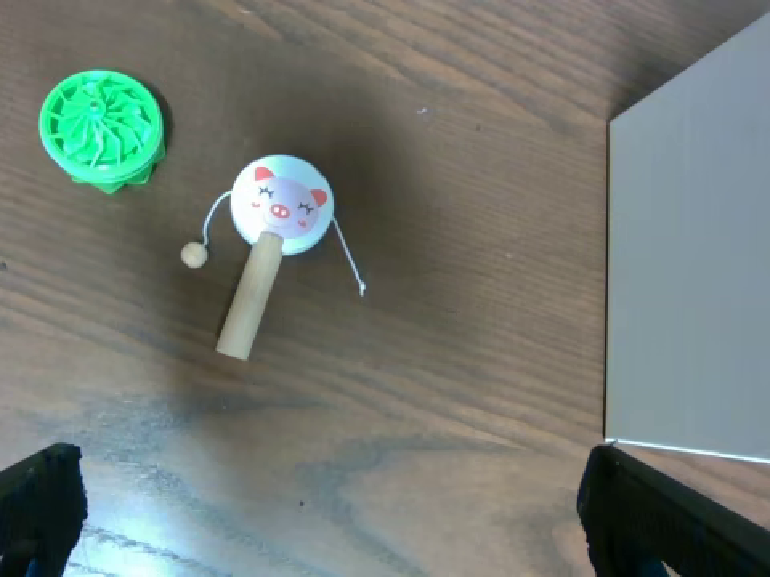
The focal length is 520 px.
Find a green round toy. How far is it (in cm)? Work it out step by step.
Pixel: (101, 121)
Edges: (64, 170), (145, 89)
Span in the image = √((145 − 64)² + (170 − 89)²) = 115 px
Real span ≈ 5.1 cm
Depth = focal length × real span / span in the image = 520 × 5.1 / 115 = 23.1 cm
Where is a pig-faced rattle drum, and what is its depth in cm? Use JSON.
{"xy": [283, 201], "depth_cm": 25.1}
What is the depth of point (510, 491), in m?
0.256
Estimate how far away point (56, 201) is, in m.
0.242
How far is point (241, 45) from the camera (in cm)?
27.4
